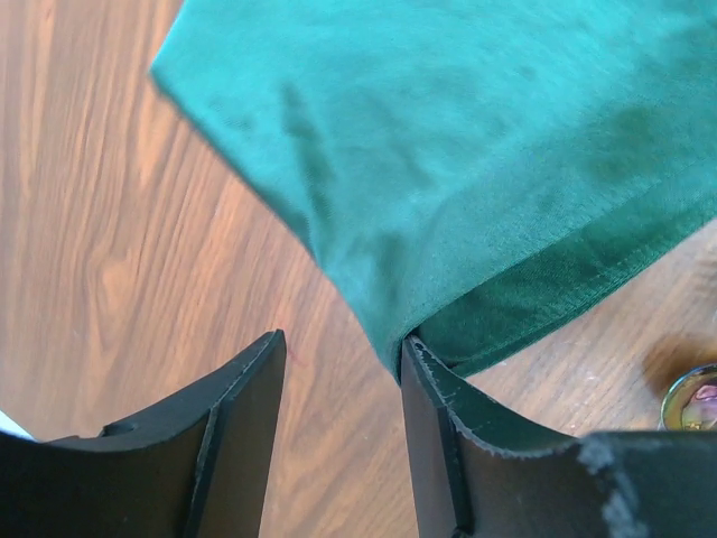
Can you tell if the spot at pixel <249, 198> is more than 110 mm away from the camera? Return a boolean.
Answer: True
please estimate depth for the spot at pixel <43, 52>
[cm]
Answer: Measured from the camera, the spot at pixel <43, 52> is 28.4 cm away.
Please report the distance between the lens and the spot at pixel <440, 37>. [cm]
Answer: The spot at pixel <440, 37> sits 19.6 cm from the camera.
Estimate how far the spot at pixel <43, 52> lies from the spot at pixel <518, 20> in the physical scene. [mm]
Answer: In the real scene, the spot at pixel <518, 20> and the spot at pixel <43, 52> are separated by 297 mm, point to point.
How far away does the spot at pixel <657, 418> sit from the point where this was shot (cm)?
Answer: From the viewpoint of this photo, the spot at pixel <657, 418> is 20.2 cm away.
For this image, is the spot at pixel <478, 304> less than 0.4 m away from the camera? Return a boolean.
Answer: True
